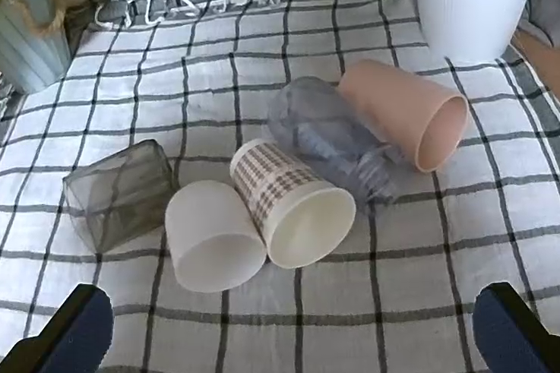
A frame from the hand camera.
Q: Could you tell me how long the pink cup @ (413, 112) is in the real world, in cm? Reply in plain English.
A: In the real world, the longest dimension of the pink cup @ (413, 112) is about 11.7 cm.
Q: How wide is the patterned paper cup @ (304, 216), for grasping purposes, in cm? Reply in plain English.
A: The physical width of the patterned paper cup @ (304, 216) comes out to 5.9 cm.
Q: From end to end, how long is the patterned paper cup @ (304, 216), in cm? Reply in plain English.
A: In the real world, the longest dimension of the patterned paper cup @ (304, 216) is about 10.0 cm.
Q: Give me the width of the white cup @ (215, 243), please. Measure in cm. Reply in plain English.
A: To fit around the white cup @ (215, 243), the fingers should spread 6.2 cm.
